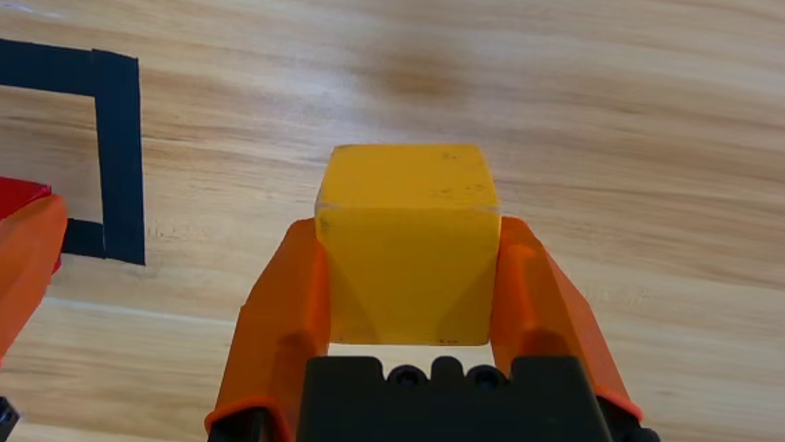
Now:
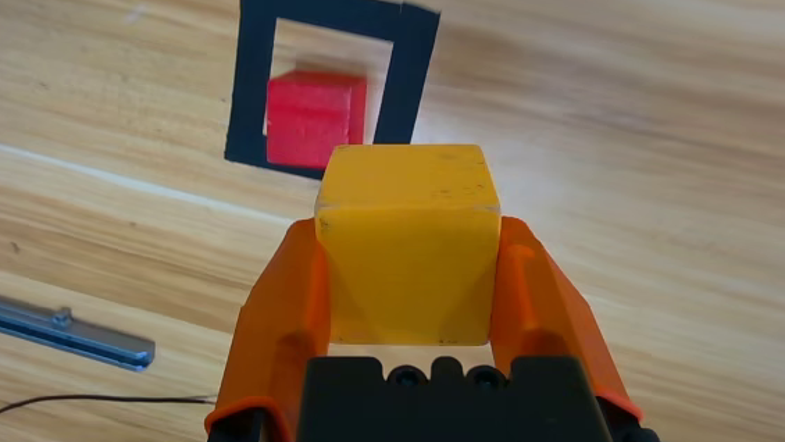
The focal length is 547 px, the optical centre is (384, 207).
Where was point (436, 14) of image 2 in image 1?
[134, 59]
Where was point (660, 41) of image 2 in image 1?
[387, 69]
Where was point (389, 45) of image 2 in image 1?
[90, 100]
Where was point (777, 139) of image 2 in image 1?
[535, 164]
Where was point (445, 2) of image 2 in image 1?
[139, 46]
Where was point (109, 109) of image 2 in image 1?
out of view
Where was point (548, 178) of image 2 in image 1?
hidden
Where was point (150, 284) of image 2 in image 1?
out of view
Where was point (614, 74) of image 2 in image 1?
[346, 110]
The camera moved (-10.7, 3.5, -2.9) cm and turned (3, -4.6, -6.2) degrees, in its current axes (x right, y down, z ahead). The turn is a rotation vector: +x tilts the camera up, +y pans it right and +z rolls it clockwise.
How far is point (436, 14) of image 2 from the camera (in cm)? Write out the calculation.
In image 1: (134, 59)
Lens distortion: small
With the camera's turn undone = (134, 59) rotated by (-3, 4.6, 6.2) degrees = (203, 71)
Parallax in x = 203 − 436 = -233 px
Pixels from centre = 203 − 384 = -181 px
Depth = (focal length × move right − pixels from centre × move ahead) ÷ parallax = (547 × (-10.7) − (-181) × (-2.9)) ÷ (-233) = (-5852.9 − 524.9) ÷ (-233) = -6377.8 ÷ (-233) = 27.4 cm
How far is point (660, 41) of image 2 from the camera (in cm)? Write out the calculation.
In image 1: (387, 69)
Lens distortion: small
With the camera's turn undone = (387, 69) rotated by (-3, 4.6, 6.2) degrees = (444, 102)
Parallax in x = 444 − 660 = -216 px
Pixels from centre = 444 − 384 = 60 px
Depth = (focal length × move right − pixels from centre × move ahead) ÷ parallax = (547 × (-10.7) − 60 × (-2.9)) ÷ (-216) = (-5852.9 − (-174)) ÷ (-216) = -5678.9 ÷ (-216) = 26.3 cm
